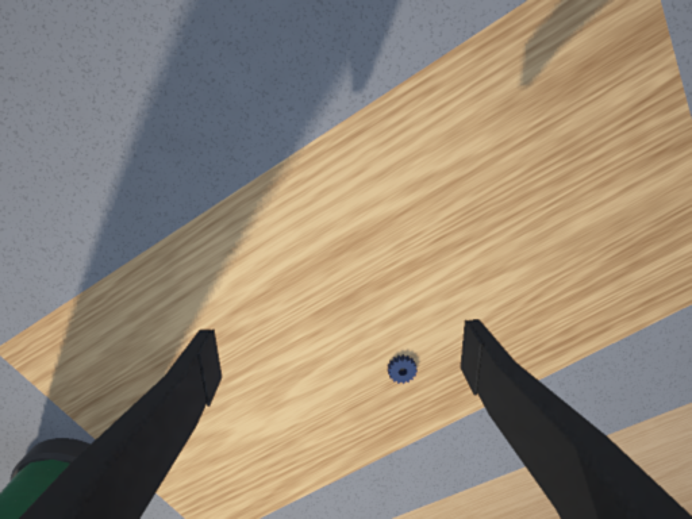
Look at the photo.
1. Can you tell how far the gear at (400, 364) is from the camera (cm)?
34.3 cm
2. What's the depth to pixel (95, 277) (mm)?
312 mm
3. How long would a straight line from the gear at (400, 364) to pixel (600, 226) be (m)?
0.205 m
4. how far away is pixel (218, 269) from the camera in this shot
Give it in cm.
31.4 cm
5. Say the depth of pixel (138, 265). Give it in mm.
309 mm
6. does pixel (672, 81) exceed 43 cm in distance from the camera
No
